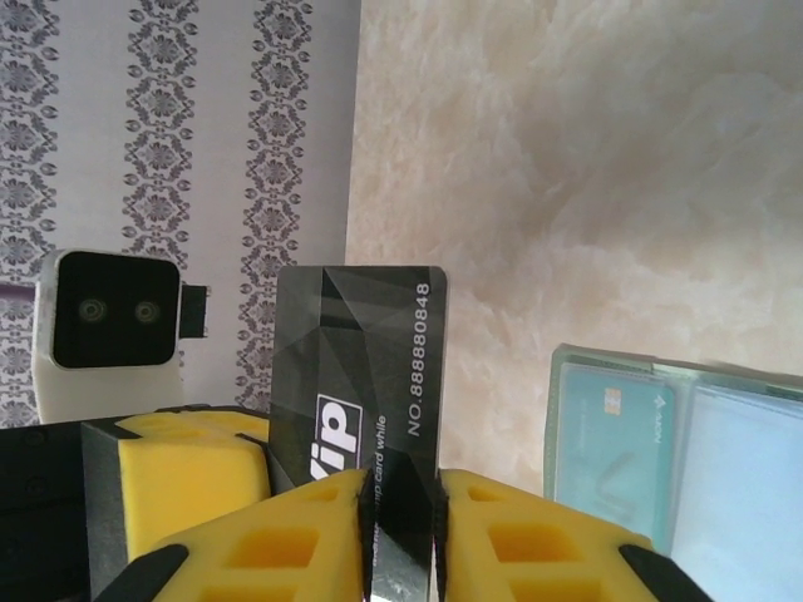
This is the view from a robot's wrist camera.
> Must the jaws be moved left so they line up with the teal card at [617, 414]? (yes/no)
no
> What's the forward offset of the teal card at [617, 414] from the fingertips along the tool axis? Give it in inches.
4in from the fingertips.
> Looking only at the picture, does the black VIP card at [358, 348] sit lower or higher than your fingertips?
In the picture, the black VIP card at [358, 348] appears higher than the fingertips.
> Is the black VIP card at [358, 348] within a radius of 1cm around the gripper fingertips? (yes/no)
no
